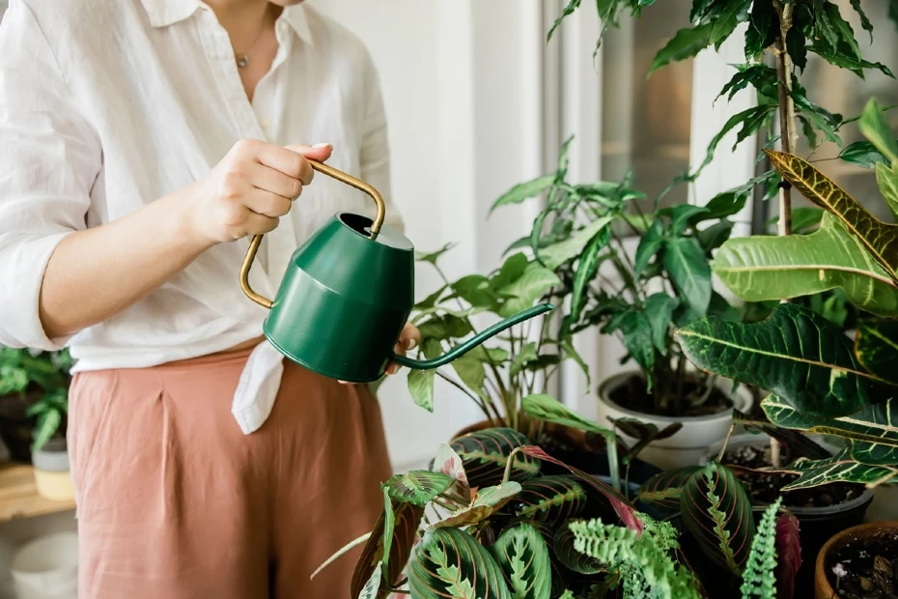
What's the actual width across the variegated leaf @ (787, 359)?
approximately 8.7 centimetres

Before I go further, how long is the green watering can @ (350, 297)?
approximately 30.8 centimetres

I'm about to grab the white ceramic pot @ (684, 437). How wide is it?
approximately 19.1 centimetres

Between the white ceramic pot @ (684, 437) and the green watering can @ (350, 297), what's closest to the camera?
the green watering can

